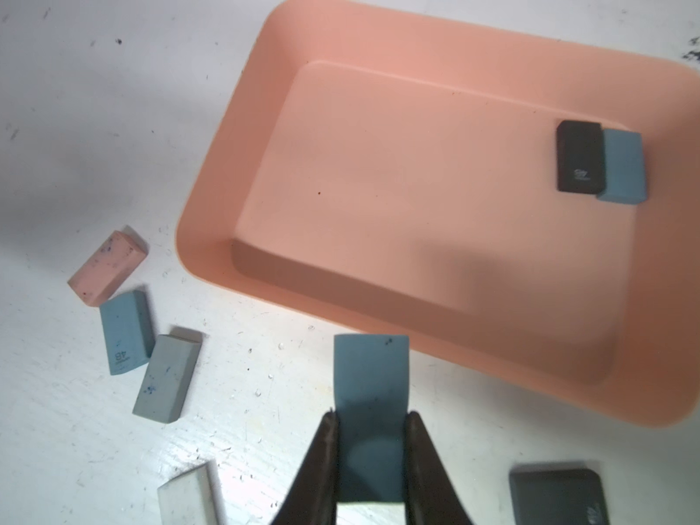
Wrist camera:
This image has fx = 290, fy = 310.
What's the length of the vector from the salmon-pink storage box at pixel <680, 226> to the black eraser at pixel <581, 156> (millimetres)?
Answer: 63 mm
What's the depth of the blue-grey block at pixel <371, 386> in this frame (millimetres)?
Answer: 93 mm
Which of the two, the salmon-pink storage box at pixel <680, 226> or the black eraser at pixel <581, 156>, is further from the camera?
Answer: the black eraser
